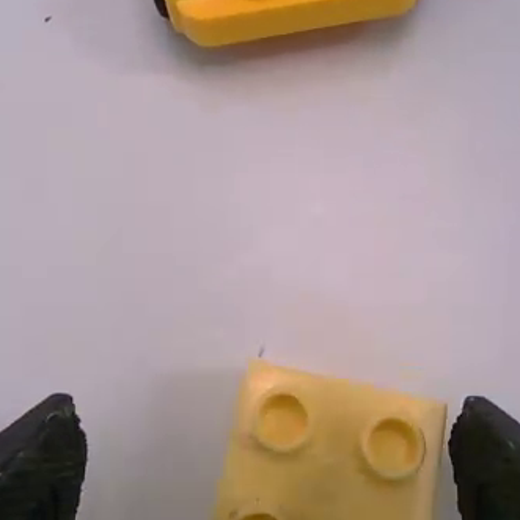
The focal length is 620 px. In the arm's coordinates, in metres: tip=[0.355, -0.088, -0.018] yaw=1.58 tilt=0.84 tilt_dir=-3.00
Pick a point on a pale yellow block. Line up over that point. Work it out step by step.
Pale yellow block: pixel (333, 498)
Spot straight below the gripper: (264, 431)
Offset right in the picture ~ 0.010 m
Offset up in the picture ~ -0.009 m
Picture right, in the arm's axes = (cos(yaw), sin(yaw)) = (cos(1.58), sin(1.58)) = (-0.009, 1.000)
Picture up, in the arm's axes = (-sin(yaw), cos(yaw)) = (-1.000, -0.009)
Move = offset right * picture right + offset up * picture up = 0.010 * (-0.009, 1.000) + (-0.009) * (-1.000, -0.009) = (0.009, 0.010) m
Goal = tip + move = (0.355, -0.088) + (0.009, 0.010) = (0.364, -0.078) m
Length of the move = sqrt(0.009**2 + 0.010**2) = 0.013 m
Lined up to begin with (within 0.02 m)? 0.013 < 0.02, so yes
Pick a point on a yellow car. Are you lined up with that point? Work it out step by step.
Yellow car: pixel (305, 10)
Spot straight below the gripper: (264, 431)
Offset right in the picture ~ 0.009 m
Offset up in the picture ~ 0.079 m
Picture right, in the arm's axes = (cos(yaw), sin(yaw)) = (cos(1.58), sin(1.58)) = (-0.009, 1.000)
Picture up, in the arm's axes = (-sin(yaw), cos(yaw)) = (-1.000, -0.009)
Move = offset right * picture right + offset up * picture up = 0.009 * (-0.009, 1.000) + 0.079 * (-1.000, -0.009) = (-0.079, 0.008) m
Goal = tip + move = (0.355, -0.088) + (-0.079, 0.008) = (0.276, -0.080) m
Length of the move = sqrt((-0.079)**2 + 0.008**2) = 0.079 m
Lined up (within 0.02 m)? 0.079 >= 0.02, so no
